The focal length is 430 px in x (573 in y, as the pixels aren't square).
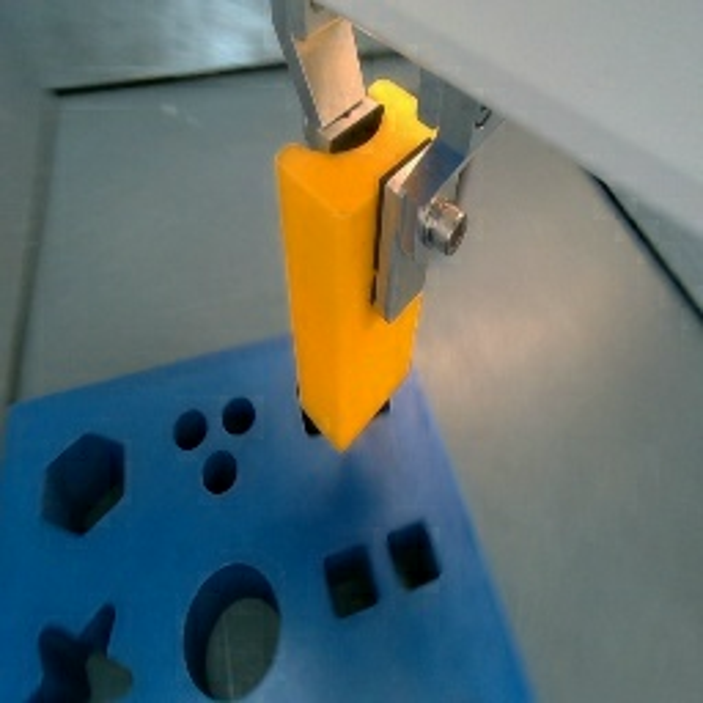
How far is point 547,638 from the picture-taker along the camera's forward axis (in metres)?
0.24

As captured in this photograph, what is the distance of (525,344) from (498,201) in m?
0.13

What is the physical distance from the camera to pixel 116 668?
0.729 feet

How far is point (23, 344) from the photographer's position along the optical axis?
12.26 inches

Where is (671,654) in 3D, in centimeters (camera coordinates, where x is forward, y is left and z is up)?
(24.5, -18.8, -12.9)

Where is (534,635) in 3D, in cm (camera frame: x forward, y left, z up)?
(24.5, -11.0, -12.1)

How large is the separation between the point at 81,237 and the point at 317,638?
32.1cm

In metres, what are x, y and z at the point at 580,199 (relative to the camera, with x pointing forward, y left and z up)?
(0.431, -0.240, 0.118)

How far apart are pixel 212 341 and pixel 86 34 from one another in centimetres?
31.8

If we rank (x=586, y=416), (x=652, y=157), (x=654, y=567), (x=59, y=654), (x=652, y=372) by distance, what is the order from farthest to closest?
(x=652, y=372)
(x=586, y=416)
(x=654, y=567)
(x=59, y=654)
(x=652, y=157)

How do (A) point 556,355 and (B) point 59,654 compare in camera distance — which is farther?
(A) point 556,355

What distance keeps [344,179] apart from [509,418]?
23.8 centimetres

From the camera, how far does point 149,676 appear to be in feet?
0.59

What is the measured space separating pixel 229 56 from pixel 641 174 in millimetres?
520

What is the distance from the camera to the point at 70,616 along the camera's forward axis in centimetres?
19.0

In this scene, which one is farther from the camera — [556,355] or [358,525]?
[556,355]

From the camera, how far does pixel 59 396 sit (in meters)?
0.24

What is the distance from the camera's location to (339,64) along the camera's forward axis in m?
0.12

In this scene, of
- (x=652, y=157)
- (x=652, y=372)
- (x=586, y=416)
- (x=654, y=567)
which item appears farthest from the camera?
(x=652, y=372)

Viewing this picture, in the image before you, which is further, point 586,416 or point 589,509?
point 586,416

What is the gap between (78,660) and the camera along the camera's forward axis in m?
0.21

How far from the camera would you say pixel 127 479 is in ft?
0.72

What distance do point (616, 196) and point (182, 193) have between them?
1.407 ft
